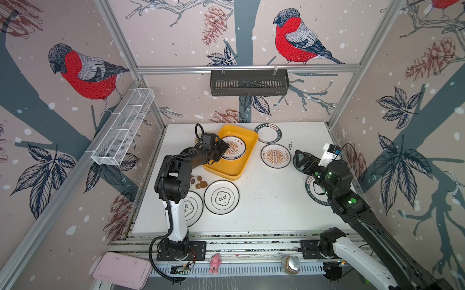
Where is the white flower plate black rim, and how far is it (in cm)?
(221, 196), 89.3 cm
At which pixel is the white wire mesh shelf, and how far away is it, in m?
(118, 139), 0.745 m
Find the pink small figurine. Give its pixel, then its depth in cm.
(216, 260), 69.5 cm
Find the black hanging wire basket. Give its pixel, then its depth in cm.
(251, 83), 106.4 cm
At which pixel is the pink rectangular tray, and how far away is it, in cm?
(127, 271), 68.1 cm
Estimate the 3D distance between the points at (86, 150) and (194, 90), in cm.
61.7
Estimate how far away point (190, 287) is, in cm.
66.9
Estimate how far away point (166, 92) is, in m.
1.07
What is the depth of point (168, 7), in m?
0.76
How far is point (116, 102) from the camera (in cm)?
82.7
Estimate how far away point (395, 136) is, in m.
0.74
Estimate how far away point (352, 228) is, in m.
0.52
